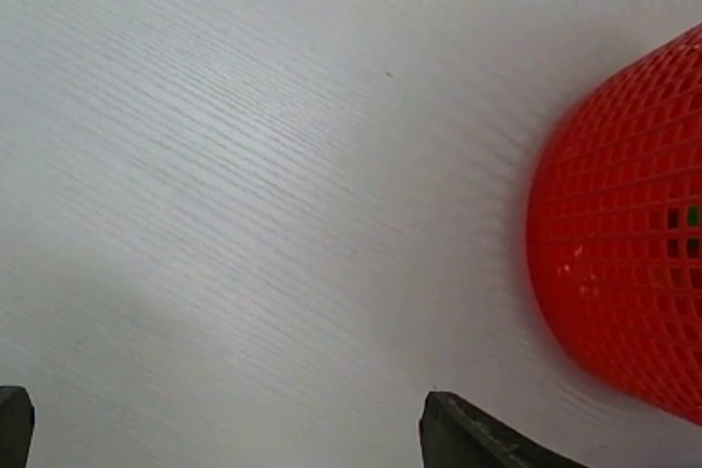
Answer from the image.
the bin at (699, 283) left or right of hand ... right
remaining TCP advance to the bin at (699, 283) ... 9 cm
